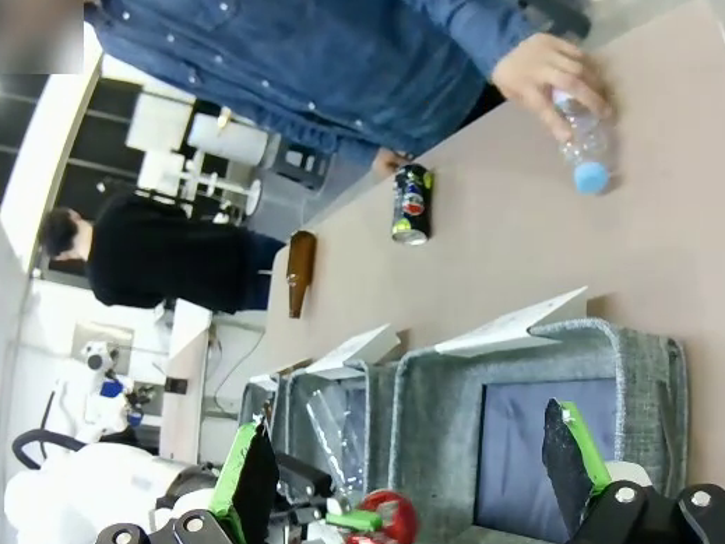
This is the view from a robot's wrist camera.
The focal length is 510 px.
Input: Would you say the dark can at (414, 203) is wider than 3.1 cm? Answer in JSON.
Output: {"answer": true}
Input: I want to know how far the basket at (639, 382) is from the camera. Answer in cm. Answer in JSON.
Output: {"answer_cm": 31.6}
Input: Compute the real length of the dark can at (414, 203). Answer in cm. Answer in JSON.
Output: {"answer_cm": 11.8}
